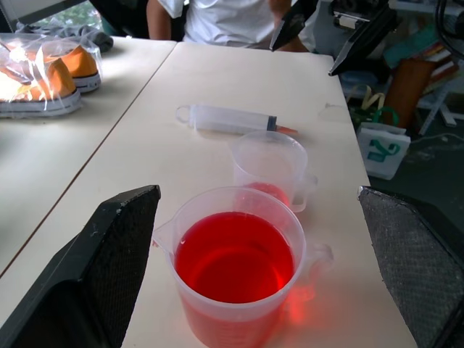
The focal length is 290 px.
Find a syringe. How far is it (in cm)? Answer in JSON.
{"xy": [230, 120], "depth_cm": 43.5}
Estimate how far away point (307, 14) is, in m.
0.30
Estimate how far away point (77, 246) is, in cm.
6.3
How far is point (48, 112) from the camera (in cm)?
43.0
